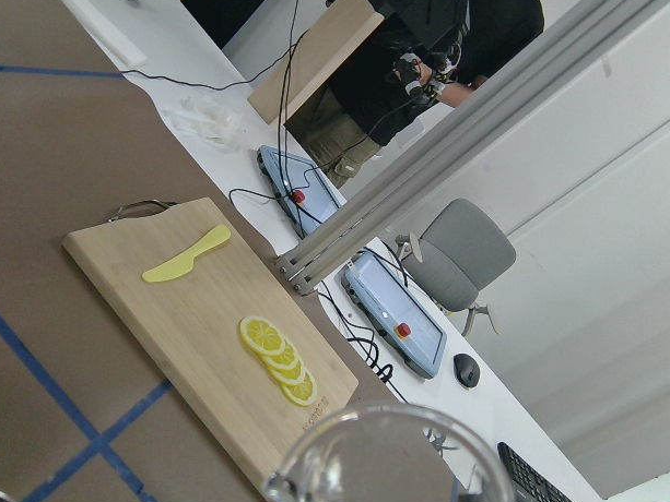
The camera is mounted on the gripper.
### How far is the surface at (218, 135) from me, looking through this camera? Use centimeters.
106.8

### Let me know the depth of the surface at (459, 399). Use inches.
45.8

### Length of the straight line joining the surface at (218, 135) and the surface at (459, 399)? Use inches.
31.4

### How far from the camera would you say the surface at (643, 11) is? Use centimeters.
52.2

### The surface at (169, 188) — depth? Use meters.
0.675

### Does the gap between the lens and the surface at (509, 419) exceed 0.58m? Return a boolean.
true

